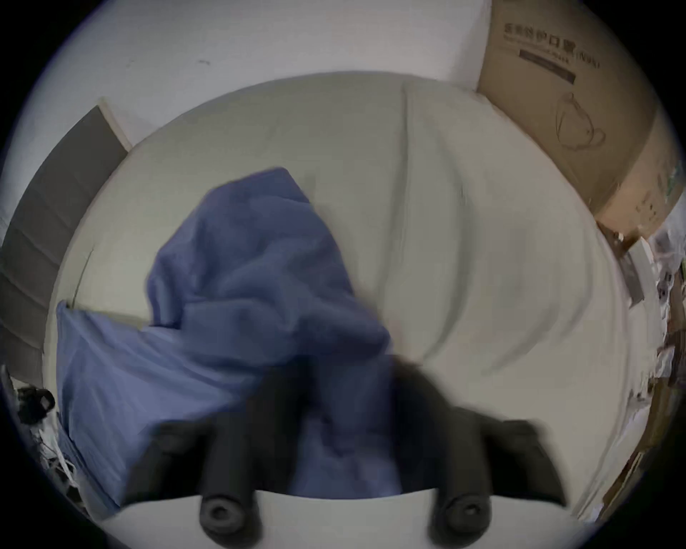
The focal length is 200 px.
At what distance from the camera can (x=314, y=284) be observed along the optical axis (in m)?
0.128

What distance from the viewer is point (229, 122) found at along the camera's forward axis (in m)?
0.263

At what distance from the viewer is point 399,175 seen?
16.1 centimetres

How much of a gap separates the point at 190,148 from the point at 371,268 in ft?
1.205

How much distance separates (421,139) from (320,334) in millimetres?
232

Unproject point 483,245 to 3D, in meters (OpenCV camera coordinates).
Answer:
(0.106, -0.022, 0.129)

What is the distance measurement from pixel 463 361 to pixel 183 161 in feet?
1.333

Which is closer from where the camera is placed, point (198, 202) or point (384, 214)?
point (384, 214)

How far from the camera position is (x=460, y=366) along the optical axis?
3.78 inches

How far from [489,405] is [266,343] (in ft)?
0.465

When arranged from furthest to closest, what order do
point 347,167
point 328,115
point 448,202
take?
point 328,115, point 347,167, point 448,202

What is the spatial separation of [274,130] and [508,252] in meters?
0.297

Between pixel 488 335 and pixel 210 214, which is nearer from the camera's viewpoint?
pixel 488 335

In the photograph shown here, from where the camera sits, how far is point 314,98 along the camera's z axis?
272 millimetres

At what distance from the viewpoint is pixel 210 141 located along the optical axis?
23.3 centimetres

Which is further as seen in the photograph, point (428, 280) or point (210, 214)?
point (210, 214)

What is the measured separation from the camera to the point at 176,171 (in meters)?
0.206

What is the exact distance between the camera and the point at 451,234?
0.435ft

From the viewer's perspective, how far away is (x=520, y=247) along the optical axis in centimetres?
12.7

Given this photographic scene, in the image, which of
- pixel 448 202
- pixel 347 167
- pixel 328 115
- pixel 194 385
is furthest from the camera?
pixel 328 115

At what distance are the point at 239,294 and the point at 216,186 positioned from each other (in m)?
0.124

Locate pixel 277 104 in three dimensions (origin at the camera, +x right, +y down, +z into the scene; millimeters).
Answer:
(-120, -312, 274)

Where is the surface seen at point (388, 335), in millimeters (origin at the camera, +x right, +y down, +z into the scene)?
(25, 33, 106)
